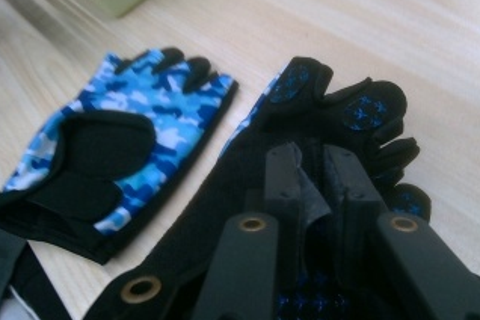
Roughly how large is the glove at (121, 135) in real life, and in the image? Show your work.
True size ≈ 11.7 cm
Edges: (47, 240), (180, 53)
Size in pixels = √((180 − 47)² + (240 − 53)²) = 229 px
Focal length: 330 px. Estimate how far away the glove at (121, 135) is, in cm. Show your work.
Distance = focal length × true size / size in pixels = 330 × 11.7 / 229 = 16.9 cm
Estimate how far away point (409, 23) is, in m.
0.183
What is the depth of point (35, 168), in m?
0.155
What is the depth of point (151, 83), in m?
0.179
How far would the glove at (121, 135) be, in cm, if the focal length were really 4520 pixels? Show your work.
Distance = focal length × true size / size in pixels = 4520 × 11.7 / 229 = 230.9 cm
